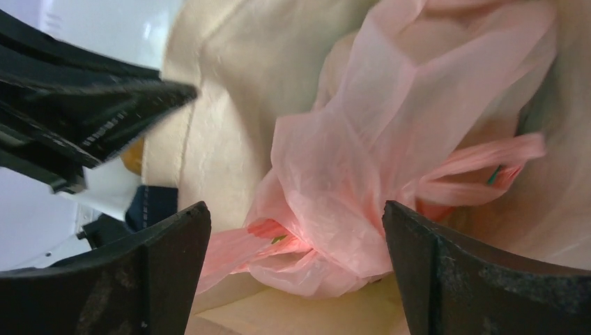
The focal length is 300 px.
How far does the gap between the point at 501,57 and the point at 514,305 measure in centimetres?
15.3

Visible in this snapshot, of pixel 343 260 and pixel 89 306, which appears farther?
pixel 343 260

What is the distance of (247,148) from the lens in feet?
0.829

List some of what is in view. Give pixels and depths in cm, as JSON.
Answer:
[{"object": "pink bag", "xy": [390, 118], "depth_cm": 16.1}]

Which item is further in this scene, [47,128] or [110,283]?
[47,128]

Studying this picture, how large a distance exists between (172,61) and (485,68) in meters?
0.189

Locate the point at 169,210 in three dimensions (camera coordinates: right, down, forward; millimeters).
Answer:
(-95, 29, 221)

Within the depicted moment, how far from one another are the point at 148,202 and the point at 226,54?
12.0cm

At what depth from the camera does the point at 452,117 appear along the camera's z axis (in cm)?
16.6

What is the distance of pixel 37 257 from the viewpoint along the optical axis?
0.646 m

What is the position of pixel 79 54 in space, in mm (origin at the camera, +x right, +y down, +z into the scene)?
(-127, -67, 173)

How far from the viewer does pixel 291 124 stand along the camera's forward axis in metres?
0.171

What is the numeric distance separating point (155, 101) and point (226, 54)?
6.3cm

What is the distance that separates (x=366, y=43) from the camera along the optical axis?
161 mm

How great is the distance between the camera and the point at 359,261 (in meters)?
0.173

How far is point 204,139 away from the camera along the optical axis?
0.764ft

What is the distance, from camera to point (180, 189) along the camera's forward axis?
0.226 meters
